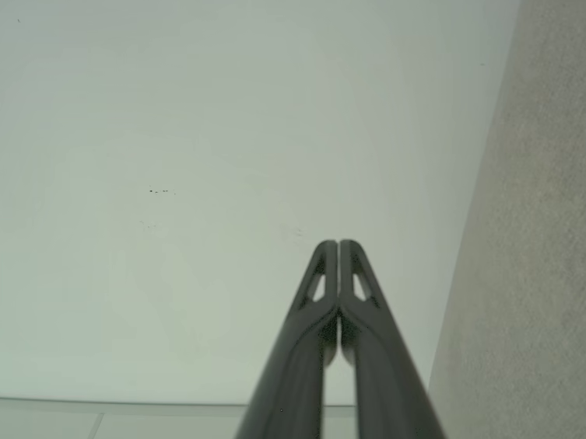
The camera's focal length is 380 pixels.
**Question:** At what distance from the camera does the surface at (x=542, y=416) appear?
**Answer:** 23.9 cm.

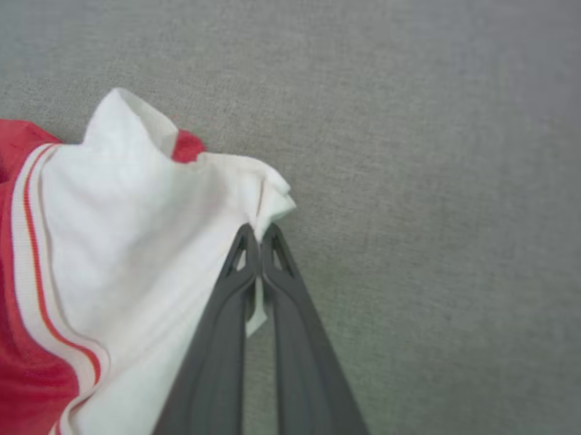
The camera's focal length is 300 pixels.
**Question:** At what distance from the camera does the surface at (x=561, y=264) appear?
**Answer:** 16.3 cm.

